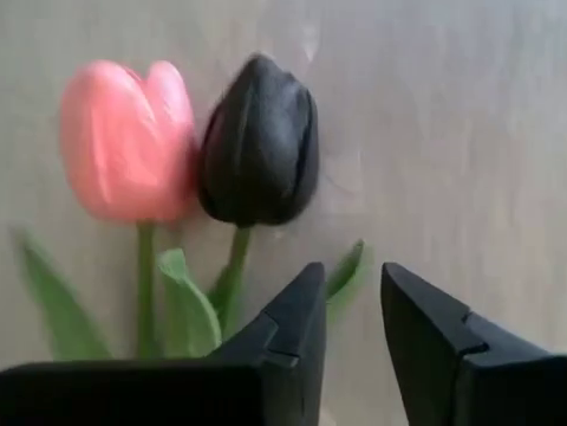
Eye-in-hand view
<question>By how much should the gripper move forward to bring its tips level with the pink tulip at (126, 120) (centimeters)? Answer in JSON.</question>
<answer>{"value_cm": 0.7}</answer>
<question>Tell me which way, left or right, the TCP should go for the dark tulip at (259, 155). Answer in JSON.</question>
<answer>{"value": "left"}</answer>
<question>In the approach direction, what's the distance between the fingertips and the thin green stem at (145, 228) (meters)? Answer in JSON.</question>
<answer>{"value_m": 0.011}</answer>
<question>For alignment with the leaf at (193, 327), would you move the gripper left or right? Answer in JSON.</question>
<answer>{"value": "left"}</answer>
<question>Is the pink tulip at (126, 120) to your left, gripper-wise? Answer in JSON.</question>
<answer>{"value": true}</answer>
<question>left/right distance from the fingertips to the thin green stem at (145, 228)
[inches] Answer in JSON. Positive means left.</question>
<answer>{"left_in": 2.6}</answer>
